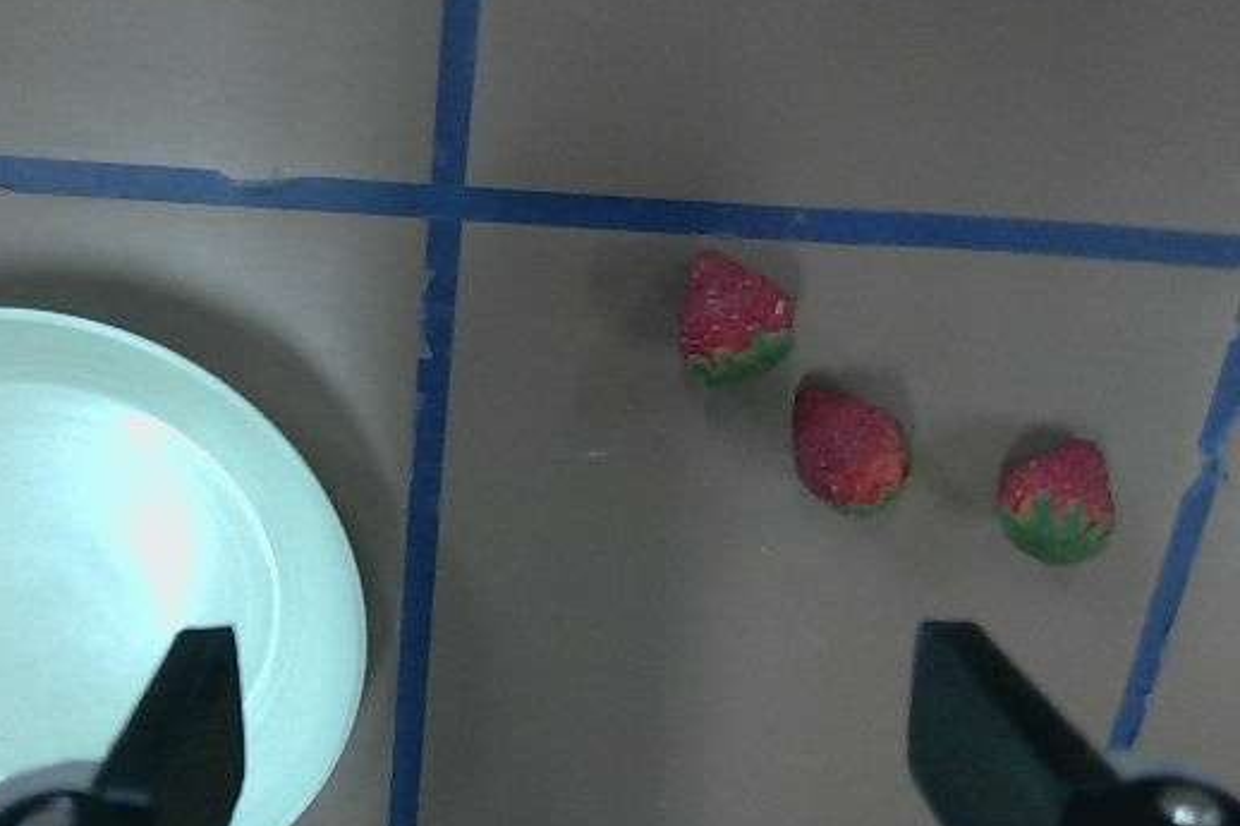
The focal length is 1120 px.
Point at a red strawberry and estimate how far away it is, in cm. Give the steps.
Pixel: (738, 317)
Edge pixels: (724, 384), (749, 272)
Apparent size = sqrt((749 - 724)**2 + (384 - 272)**2) = 115 px
True size ~ 3.1 cm
Distance = focal length * true size / apparent size = 1120 * 3.1 / 115 = 30.2 cm
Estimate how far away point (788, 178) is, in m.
0.31
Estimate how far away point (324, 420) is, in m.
0.33
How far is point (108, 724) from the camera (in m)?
0.35
